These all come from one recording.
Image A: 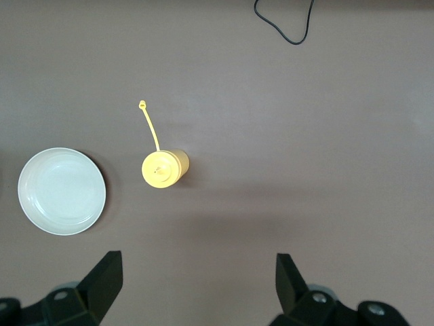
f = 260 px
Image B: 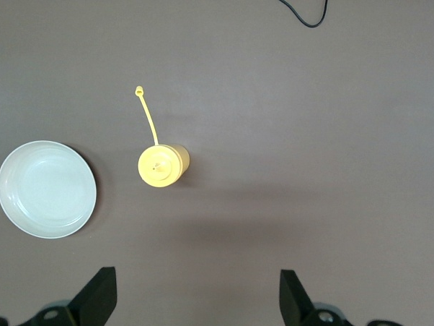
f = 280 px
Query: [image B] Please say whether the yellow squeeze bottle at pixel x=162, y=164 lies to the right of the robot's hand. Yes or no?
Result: no
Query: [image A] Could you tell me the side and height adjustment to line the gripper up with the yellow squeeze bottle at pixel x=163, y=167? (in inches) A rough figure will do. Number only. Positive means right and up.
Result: [-3, 1]
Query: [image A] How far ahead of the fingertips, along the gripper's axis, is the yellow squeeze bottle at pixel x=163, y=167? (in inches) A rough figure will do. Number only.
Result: 10
